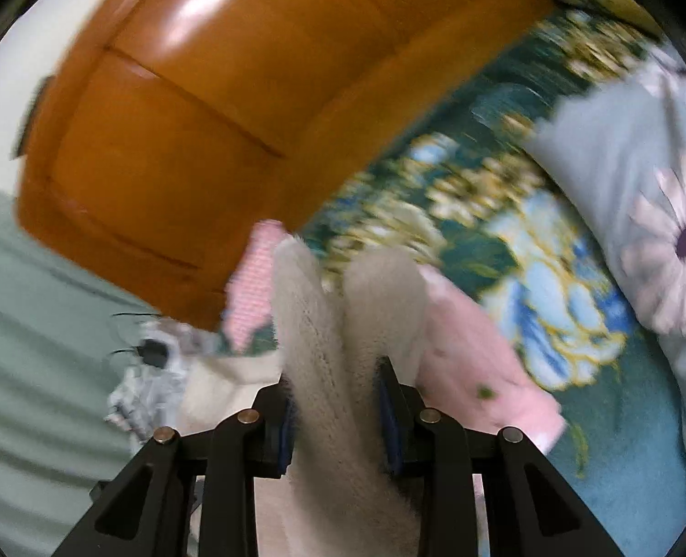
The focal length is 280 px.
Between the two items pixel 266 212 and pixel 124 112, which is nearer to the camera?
pixel 124 112

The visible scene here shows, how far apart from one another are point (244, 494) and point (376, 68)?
18.55 inches

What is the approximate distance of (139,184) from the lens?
32.5 centimetres

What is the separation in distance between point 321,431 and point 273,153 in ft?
1.282

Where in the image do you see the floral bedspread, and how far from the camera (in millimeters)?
(542, 275), 215 millimeters

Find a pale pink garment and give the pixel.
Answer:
(469, 366)

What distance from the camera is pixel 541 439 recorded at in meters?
0.149

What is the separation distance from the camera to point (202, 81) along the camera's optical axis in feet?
0.892

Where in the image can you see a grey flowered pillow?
(647, 215)

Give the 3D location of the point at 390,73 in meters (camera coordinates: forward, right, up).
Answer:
(0.344, 0.075, 0.315)

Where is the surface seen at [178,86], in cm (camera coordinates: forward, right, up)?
(26.3, -21.4, 26.0)

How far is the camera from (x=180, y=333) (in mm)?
504

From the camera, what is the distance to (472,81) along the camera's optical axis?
34.8 cm

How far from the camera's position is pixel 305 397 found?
9.3cm

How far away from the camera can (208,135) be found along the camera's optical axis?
0.326 metres

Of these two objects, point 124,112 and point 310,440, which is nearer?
point 310,440

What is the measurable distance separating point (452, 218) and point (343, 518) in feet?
0.985

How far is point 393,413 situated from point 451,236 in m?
0.253

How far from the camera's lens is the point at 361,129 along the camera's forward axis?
0.395 m

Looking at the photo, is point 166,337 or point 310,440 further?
point 166,337
